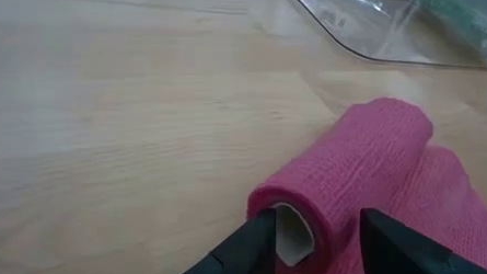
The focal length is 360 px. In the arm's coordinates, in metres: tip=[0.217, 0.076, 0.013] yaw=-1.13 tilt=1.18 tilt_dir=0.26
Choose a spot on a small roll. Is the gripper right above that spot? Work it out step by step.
Small roll: pixel (354, 172)
Going straight down, the gripper lands at: (317, 226)
Gap right in the picture ≈ 0.014 m
Gap up in the picture ≈ 0.023 m
Picture right, in the arm's axes = (cos(yaw), sin(yaw)) = (cos(-1.13), sin(-1.13)) = (0.427, -0.904)
Picture up, in the arm's axes = (-sin(yaw), cos(yaw)) = (0.904, 0.427)
Move = gap right × picture right + gap up × picture up = 0.014 × (0.427, -0.904) + 0.023 × (0.904, 0.427) = (0.027, -0.003) m
Target = tip + move = (0.217, 0.076) + (0.027, -0.003) = (0.244, 0.073) m
Length of the move = √(0.027² + (-0.003)²) = 0.027 m
Lined up (within 0.02 m)? 0.027 ≥ 0.02, so no
